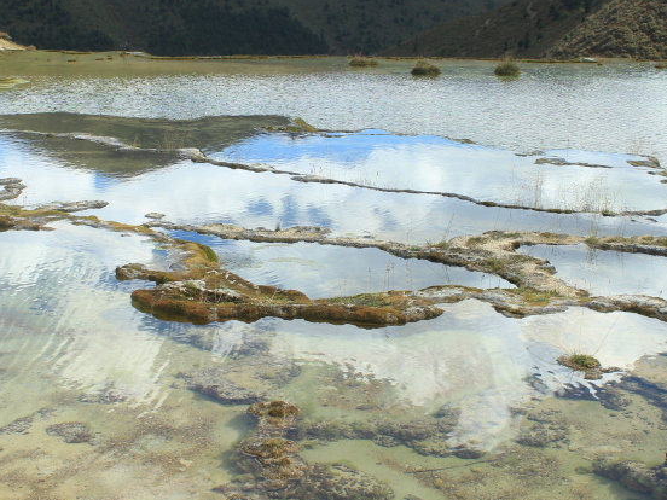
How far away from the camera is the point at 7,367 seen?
7.03 m

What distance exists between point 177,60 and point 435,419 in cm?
6286

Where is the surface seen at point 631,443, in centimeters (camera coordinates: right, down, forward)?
(240, 155, 595)

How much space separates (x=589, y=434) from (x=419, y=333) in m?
2.38

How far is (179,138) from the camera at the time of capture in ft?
67.7

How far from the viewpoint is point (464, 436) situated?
603cm

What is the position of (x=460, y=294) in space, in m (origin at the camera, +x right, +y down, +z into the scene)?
(1.61, 0.54, 9.10)

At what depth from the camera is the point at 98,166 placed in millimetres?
16820

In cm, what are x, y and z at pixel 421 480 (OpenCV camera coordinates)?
(65, 172, 549)

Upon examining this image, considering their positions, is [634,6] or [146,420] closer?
[146,420]

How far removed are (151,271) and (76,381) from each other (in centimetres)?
304

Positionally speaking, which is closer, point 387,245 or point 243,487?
point 243,487

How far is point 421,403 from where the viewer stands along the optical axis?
257 inches

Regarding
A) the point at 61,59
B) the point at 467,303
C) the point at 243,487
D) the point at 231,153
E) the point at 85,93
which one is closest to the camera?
the point at 243,487

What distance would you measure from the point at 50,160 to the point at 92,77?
85.7 ft

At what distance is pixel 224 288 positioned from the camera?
9002mm

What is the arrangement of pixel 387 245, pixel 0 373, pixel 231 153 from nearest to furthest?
pixel 0 373 → pixel 387 245 → pixel 231 153

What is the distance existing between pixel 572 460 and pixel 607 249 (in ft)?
19.6

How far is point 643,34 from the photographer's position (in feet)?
208

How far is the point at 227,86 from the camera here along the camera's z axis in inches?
1459

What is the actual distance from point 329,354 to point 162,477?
2544 millimetres

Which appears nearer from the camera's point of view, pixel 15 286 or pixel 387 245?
pixel 15 286

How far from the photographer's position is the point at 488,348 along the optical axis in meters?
7.65
